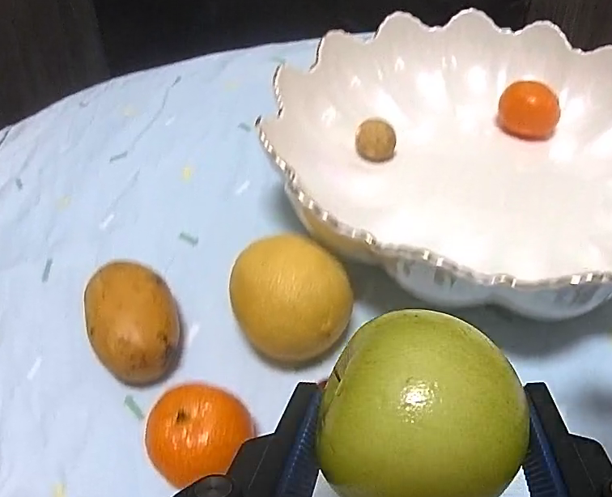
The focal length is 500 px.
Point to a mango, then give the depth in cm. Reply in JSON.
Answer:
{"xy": [132, 322], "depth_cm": 22.1}

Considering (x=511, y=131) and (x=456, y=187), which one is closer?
(x=456, y=187)

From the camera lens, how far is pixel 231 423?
0.615ft

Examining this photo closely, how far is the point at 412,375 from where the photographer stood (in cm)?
8.7

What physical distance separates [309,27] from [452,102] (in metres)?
0.312

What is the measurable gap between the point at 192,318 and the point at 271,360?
5.2 centimetres

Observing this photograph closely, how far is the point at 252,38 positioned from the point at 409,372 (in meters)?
0.622

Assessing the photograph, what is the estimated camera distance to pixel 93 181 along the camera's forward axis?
0.348m

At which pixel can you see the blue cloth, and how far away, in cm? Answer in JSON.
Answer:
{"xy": [46, 221], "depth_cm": 32.2}

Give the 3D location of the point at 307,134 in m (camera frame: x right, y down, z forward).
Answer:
(-0.001, -0.069, 0.299)

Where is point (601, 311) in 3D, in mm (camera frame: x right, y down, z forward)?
(157, 34, 231)

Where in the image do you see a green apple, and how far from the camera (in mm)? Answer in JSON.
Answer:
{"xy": [423, 418], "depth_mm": 83}

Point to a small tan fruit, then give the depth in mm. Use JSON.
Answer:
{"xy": [375, 140], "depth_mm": 310}

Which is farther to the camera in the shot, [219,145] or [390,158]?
[219,145]

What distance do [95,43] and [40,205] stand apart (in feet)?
1.479

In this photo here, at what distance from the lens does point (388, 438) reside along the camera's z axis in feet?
0.272

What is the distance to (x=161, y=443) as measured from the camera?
0.592ft

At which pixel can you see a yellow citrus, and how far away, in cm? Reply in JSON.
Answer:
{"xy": [290, 295], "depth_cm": 20.9}

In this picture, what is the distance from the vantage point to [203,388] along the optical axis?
0.196 m

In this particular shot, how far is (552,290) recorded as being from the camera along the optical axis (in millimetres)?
170

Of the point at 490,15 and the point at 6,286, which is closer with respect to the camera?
the point at 6,286

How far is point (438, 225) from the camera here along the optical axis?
0.913ft
